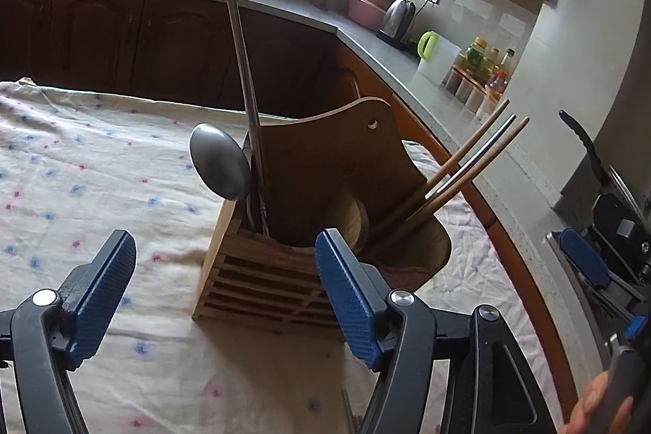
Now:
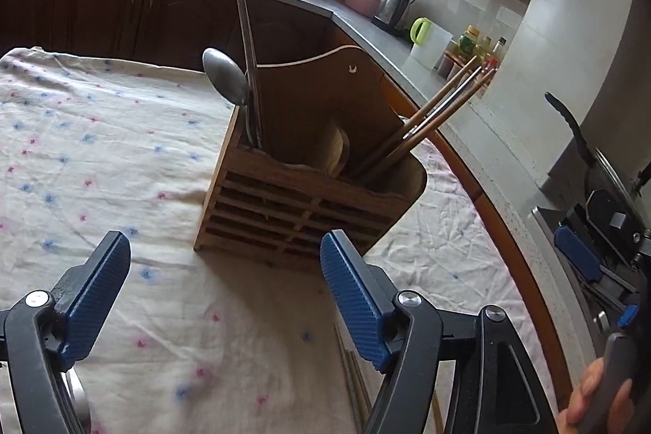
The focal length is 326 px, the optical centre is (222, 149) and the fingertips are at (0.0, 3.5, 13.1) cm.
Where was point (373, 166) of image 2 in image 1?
[389, 232]
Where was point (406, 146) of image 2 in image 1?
[429, 207]
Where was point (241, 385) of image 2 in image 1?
out of view
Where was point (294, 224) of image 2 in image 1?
[301, 300]
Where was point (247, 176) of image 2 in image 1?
[249, 260]
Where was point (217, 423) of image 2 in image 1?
out of view
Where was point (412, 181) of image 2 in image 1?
[435, 251]
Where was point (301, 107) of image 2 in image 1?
[310, 169]
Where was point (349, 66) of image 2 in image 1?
[369, 121]
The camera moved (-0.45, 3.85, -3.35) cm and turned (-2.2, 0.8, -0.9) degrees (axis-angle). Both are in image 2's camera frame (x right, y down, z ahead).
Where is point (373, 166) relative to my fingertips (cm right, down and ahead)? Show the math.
Same point in image 1: (389, 232)
Lens distortion: too large to triangulate
Estimated depth ≈ 24.8 cm
Right of the camera ≈ 12.5 cm
Down from the camera ≈ 1.4 cm
Offset = (right, down, depth) − fingertips = (12.5, 1.4, 24.8) − (0.0, 3.5, 13.1) = (12.5, -2.1, 11.7) cm
Between the fingers? no
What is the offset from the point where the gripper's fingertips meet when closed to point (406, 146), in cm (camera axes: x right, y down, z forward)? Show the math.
Same point in image 1: (429, 207)
Lens distortion: too large to triangulate
Estimated depth ≈ 22.7 cm
Right of the camera ≈ 14.5 cm
Down from the camera ≈ -0.3 cm
Offset = (right, down, depth) − fingertips = (14.5, -0.3, 22.7) − (0.0, 3.5, 13.1) = (14.5, -3.8, 9.6) cm
Between the fingers? no
